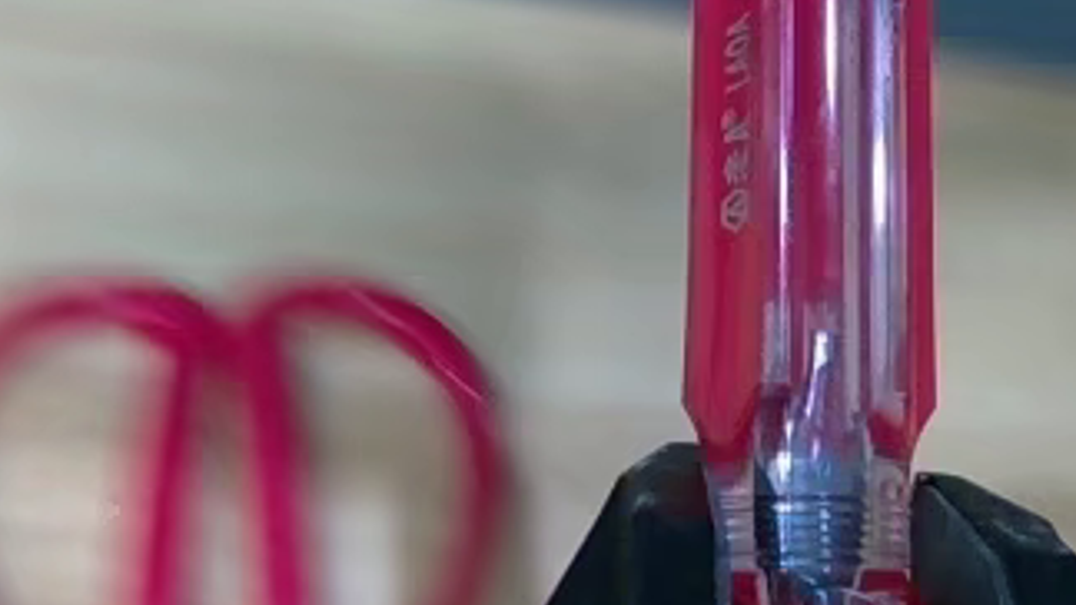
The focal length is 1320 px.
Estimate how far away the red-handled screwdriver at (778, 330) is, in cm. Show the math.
Real size ≈ 2.3 cm
Endpoints: (685, 330), (934, 330)
Size in pixels = 934 − 685 = 249 px
Depth = focal length × real size / size in pixels = 1320 × 2.3 / 249 = 12.2 cm
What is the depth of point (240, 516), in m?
0.208
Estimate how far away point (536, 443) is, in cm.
22.7
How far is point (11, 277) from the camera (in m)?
0.219
